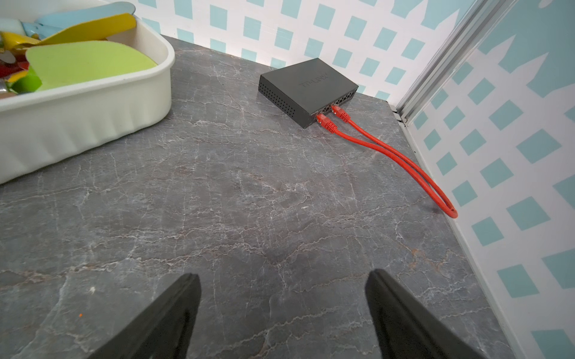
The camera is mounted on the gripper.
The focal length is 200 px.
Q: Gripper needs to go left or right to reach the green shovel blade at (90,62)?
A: Left.
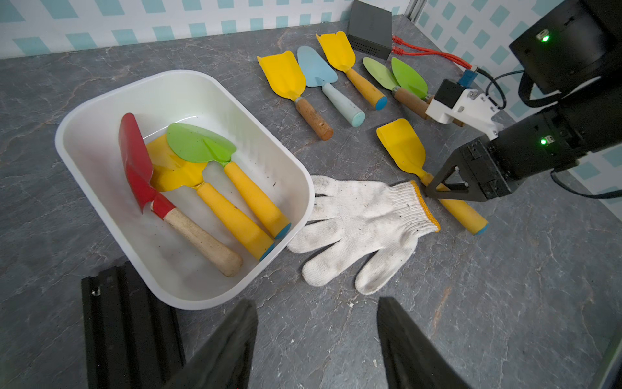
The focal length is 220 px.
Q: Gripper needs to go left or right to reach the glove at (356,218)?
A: Right.
